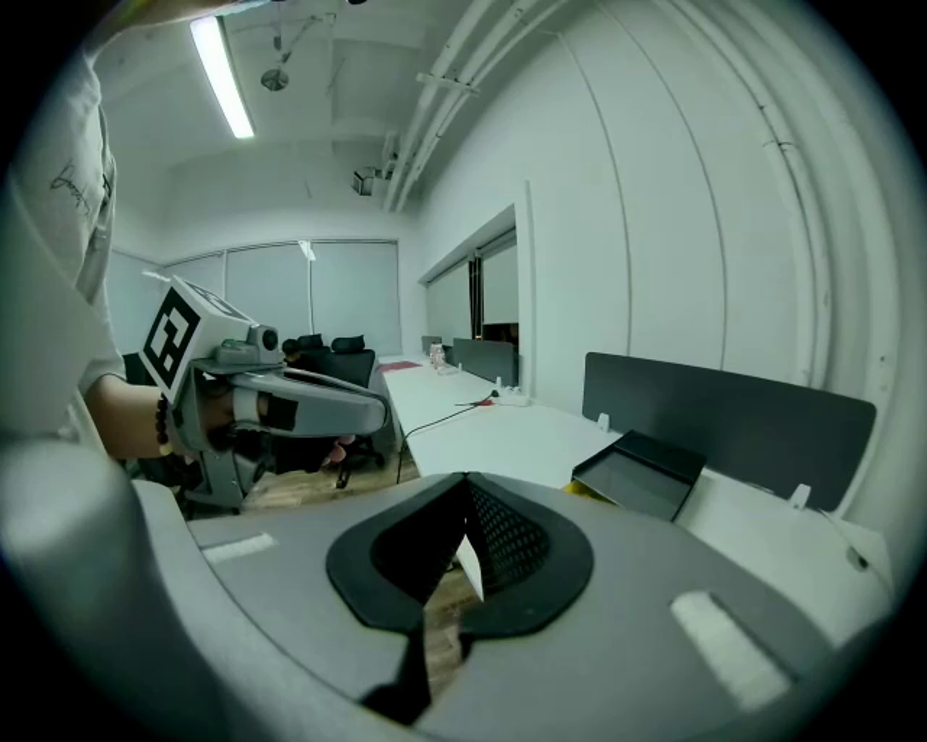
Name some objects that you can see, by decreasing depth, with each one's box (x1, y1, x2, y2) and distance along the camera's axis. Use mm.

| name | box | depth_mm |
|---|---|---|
| black office chair | [293, 335, 332, 374] | 2234 |
| black office chair | [319, 336, 385, 488] | 1914 |
| black desk divider | [453, 338, 519, 387] | 1304 |

